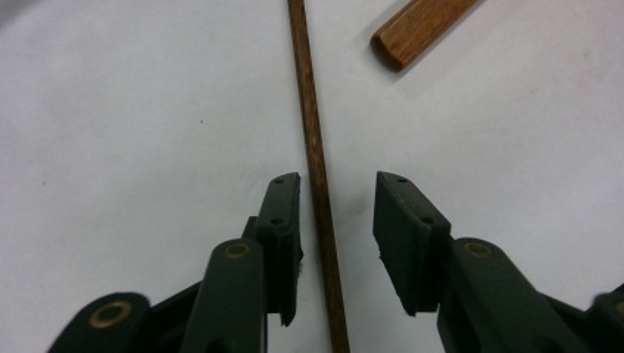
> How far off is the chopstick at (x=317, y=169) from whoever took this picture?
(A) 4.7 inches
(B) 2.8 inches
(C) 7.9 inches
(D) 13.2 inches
(A) 4.7 inches
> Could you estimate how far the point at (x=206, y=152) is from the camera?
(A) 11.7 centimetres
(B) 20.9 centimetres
(A) 11.7 centimetres
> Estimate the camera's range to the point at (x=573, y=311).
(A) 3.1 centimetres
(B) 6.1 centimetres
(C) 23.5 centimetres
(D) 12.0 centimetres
(B) 6.1 centimetres
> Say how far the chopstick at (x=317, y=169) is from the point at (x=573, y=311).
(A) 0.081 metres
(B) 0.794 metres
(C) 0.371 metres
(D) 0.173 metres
(A) 0.081 metres
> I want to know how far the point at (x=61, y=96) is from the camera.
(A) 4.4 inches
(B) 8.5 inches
(A) 4.4 inches
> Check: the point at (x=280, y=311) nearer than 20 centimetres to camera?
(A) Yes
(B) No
(A) Yes
